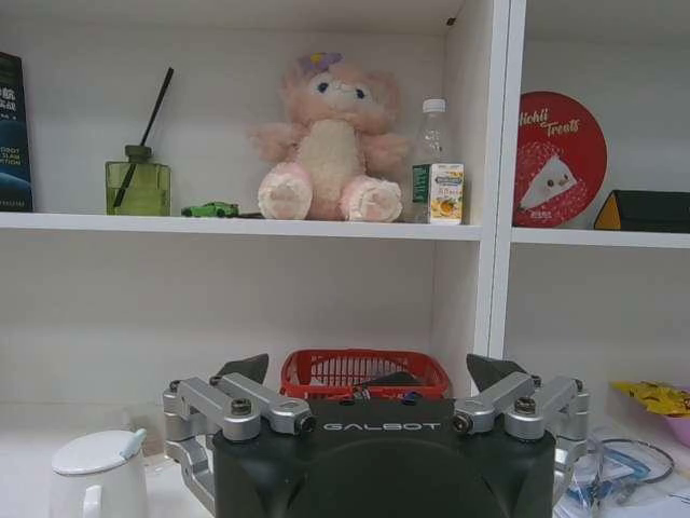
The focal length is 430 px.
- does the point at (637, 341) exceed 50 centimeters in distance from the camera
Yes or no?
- yes
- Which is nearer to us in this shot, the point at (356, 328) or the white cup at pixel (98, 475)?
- the white cup at pixel (98, 475)
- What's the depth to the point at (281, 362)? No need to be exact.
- 31 inches
